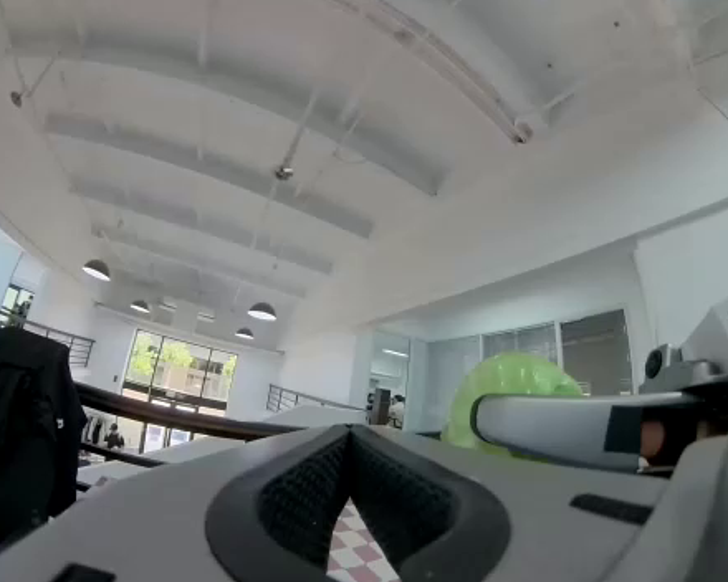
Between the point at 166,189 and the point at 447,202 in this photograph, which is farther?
the point at 166,189

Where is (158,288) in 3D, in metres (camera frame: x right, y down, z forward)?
(-5.350, -0.130, 5.321)

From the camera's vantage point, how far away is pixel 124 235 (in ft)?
12.54

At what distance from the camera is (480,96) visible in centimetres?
157.3

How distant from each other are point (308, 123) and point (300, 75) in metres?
0.46

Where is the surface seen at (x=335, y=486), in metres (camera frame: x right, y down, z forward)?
(-0.011, 0.078, 0.083)

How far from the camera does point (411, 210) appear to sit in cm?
333.6

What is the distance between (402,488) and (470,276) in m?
2.32

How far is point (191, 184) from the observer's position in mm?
3090

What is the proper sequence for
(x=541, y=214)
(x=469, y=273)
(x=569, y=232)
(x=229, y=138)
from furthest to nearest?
1. (x=229, y=138)
2. (x=469, y=273)
3. (x=541, y=214)
4. (x=569, y=232)

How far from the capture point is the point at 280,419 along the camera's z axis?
7.312 ft

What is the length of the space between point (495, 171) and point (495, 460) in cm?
274.4

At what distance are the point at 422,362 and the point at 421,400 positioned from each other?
2.370 feet

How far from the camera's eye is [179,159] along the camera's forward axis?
2639 millimetres

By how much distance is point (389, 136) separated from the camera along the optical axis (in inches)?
93.85

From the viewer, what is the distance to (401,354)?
179.59 inches

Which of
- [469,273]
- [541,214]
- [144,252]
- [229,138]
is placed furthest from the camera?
[144,252]

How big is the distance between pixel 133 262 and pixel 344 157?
560.3cm

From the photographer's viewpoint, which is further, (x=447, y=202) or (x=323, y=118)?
(x=447, y=202)

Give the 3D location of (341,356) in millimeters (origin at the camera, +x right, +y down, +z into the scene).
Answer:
(-371, 1098, 4069)

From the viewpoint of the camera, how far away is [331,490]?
80mm

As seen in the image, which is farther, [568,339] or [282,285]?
[282,285]

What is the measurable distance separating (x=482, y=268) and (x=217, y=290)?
5906mm
